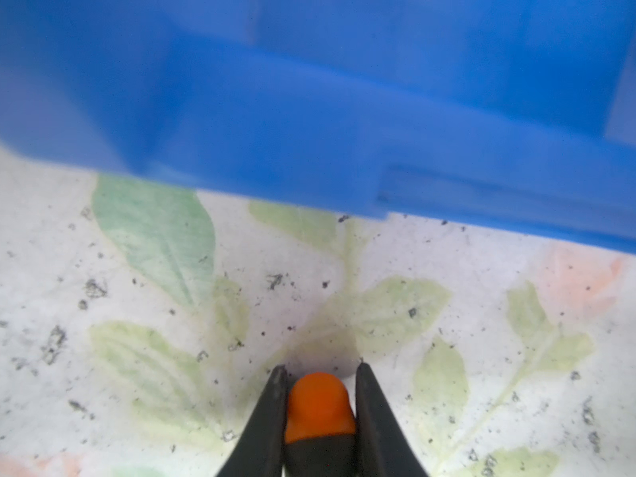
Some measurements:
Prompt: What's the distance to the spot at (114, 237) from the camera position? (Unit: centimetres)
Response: Roughly 8.4 centimetres.

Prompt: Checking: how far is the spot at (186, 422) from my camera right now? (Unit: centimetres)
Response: Roughly 9.9 centimetres.

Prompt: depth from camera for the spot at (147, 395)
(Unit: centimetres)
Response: Roughly 9.5 centimetres.

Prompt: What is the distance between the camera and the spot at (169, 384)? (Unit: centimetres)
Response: Roughly 9.6 centimetres.

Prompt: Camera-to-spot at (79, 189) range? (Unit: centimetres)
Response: Roughly 8.1 centimetres.

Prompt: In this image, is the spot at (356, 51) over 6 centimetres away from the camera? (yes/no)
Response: Yes.

